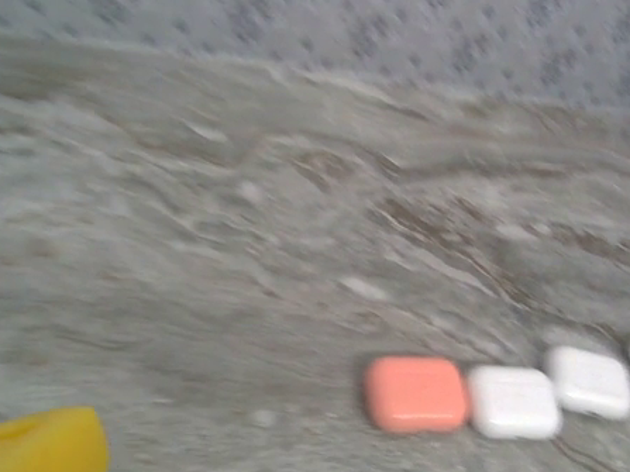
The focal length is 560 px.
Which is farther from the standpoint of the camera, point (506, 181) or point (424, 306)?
point (506, 181)

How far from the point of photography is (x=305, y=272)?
1.237ft

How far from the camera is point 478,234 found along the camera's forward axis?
0.44 m

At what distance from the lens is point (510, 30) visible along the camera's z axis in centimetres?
56.0

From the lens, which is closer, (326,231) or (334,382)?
(334,382)

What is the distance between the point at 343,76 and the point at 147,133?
0.680ft

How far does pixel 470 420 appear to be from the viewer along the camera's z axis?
12.75 inches

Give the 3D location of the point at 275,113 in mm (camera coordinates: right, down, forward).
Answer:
(-33, -106, 483)

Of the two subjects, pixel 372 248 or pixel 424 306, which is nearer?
pixel 424 306

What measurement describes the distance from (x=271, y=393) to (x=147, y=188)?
0.17 m

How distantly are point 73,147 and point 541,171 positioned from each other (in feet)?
1.33

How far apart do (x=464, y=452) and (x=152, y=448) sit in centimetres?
17.1

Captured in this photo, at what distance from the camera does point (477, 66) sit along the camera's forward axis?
0.59 metres

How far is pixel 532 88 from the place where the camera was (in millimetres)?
622

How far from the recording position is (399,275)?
0.39 m

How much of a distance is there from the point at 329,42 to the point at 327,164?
158 millimetres

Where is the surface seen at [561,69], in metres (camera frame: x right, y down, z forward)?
(0.284, -0.192, 0.608)

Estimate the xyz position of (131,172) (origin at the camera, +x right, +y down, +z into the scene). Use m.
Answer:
(-0.128, -0.045, 0.403)

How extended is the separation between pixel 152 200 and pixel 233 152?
7.9 centimetres

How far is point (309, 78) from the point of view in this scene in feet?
1.75

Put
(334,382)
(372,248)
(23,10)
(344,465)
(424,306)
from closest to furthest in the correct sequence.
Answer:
(344,465) → (334,382) → (424,306) → (372,248) → (23,10)

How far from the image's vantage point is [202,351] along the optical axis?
1.064 ft

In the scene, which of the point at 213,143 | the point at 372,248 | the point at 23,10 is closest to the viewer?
the point at 372,248
